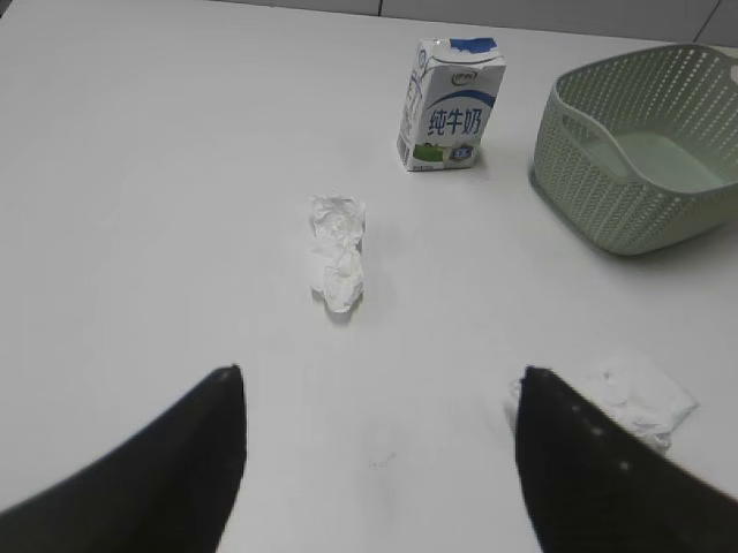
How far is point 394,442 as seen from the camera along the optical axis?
342mm

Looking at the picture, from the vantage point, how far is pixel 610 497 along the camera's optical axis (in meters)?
0.078

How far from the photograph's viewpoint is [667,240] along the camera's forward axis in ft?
1.437

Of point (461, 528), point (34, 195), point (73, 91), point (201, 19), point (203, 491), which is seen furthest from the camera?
point (201, 19)

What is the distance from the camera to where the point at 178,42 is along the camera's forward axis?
0.579m

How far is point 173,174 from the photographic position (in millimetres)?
462

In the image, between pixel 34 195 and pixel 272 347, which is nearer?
pixel 272 347

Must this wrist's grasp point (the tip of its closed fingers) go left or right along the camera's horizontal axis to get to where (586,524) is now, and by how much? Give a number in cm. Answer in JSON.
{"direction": "right", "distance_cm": 3.0}

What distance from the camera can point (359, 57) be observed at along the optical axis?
1.968 feet

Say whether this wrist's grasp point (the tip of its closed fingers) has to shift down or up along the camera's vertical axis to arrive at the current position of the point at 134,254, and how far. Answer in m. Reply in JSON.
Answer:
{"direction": "up", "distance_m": 0.034}

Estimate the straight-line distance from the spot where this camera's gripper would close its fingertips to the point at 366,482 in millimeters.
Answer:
227

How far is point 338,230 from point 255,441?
0.164 metres

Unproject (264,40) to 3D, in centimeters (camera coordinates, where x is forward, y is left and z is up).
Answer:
(59.9, 11.0, 22.8)

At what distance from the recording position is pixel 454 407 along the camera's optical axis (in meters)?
0.360

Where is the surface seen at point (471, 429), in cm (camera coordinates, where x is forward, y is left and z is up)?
(35.2, -6.3, -10.6)

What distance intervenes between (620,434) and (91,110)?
0.521 m

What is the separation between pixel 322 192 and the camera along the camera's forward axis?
1.534 feet

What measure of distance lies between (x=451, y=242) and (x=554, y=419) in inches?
13.86

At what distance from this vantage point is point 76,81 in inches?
20.53

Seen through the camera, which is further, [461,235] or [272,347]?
[461,235]

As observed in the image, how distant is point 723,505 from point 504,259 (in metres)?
0.375

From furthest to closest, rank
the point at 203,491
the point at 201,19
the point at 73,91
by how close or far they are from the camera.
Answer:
the point at 201,19 → the point at 73,91 → the point at 203,491

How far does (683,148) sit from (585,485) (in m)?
0.562

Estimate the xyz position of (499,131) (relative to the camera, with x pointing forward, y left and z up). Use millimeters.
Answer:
(546, -126, 121)

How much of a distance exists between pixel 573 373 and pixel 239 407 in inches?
12.64

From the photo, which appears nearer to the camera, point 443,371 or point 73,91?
point 443,371

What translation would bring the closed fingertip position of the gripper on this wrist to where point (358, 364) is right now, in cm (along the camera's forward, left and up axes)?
(25.1, 1.0, -3.8)
